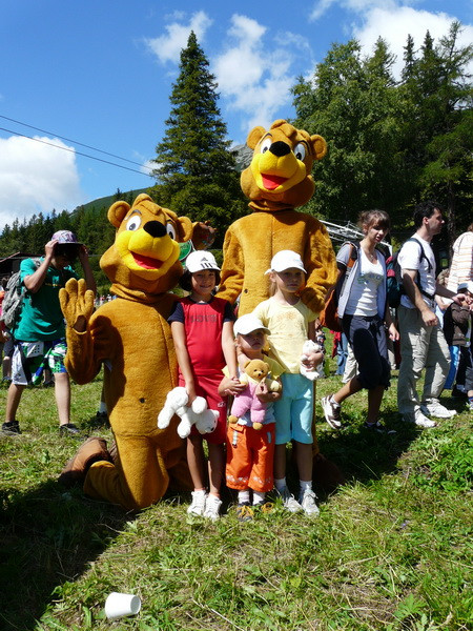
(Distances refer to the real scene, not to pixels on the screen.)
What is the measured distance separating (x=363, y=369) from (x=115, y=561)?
99.6 inches

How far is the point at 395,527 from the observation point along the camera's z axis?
9.73 feet

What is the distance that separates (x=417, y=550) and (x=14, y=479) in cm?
295

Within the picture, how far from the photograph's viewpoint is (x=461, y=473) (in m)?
3.52

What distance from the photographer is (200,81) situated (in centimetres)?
3550

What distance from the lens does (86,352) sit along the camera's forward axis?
3.10 meters

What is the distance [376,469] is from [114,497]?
1951 mm

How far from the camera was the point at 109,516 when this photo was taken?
3.27m

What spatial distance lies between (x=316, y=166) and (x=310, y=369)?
90.1ft

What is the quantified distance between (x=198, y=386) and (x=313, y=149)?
2039 millimetres

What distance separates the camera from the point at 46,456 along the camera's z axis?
14.1 feet

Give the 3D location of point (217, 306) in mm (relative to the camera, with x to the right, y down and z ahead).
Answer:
(-128, -59, 3338)

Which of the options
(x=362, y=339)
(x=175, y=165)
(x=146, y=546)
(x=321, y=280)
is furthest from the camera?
(x=175, y=165)

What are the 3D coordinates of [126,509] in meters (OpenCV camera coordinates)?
(-0.72, 1.26, 3.31)

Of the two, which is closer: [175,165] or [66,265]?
[66,265]

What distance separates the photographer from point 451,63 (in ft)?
105

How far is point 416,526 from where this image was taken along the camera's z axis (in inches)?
117

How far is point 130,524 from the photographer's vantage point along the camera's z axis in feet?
10.2

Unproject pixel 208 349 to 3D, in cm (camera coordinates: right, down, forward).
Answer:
(-18, 22, 324)

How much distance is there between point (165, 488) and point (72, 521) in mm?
605

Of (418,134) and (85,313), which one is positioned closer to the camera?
(85,313)

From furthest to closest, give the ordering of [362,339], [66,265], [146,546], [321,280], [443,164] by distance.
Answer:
1. [443,164]
2. [66,265]
3. [362,339]
4. [321,280]
5. [146,546]

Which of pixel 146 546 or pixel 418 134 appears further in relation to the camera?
pixel 418 134
